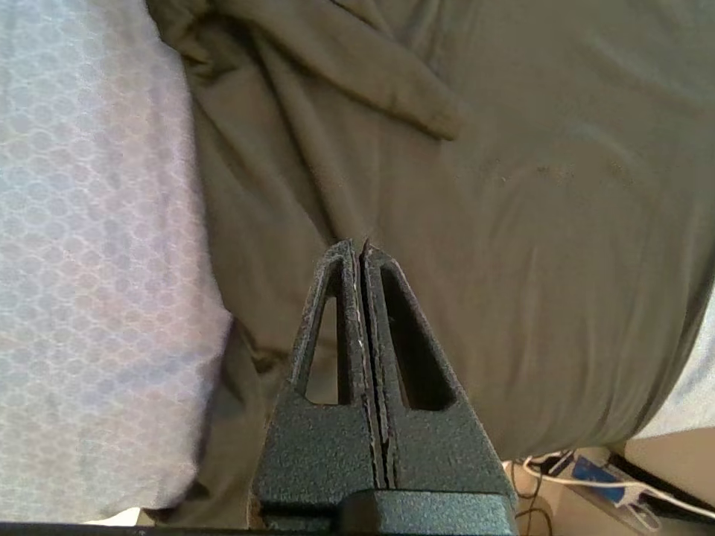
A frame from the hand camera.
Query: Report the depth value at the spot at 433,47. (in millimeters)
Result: 239 millimeters
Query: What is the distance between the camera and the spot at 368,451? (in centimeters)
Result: 7.7 centimeters
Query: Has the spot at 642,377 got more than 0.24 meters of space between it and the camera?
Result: Yes
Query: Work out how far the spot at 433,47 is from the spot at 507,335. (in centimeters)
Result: 17.4 centimeters
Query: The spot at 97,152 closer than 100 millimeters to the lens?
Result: No
